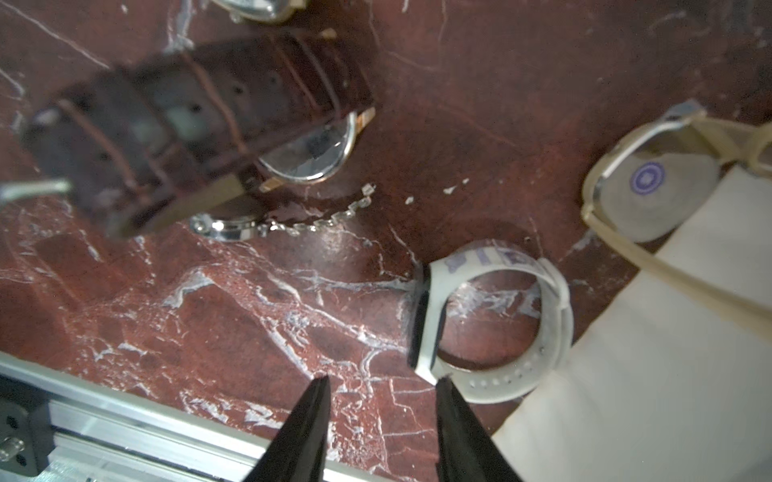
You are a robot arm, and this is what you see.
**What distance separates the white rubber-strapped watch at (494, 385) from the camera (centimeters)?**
about 12.6 centimeters

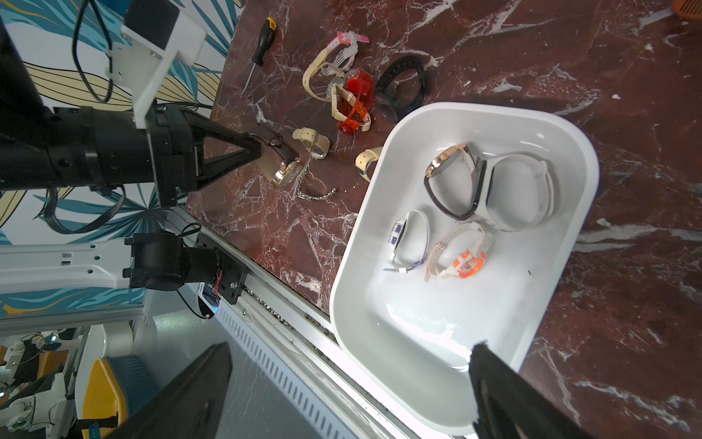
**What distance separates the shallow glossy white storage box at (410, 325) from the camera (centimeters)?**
about 27.5 centimeters

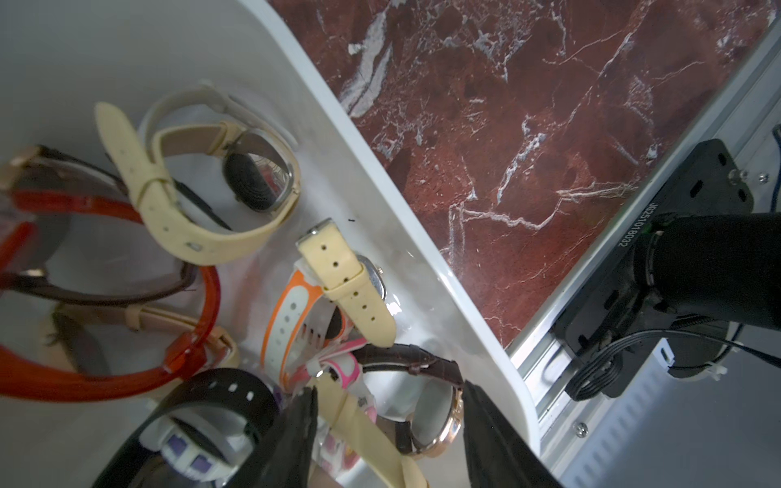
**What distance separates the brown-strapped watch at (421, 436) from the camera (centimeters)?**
about 14.6 centimeters

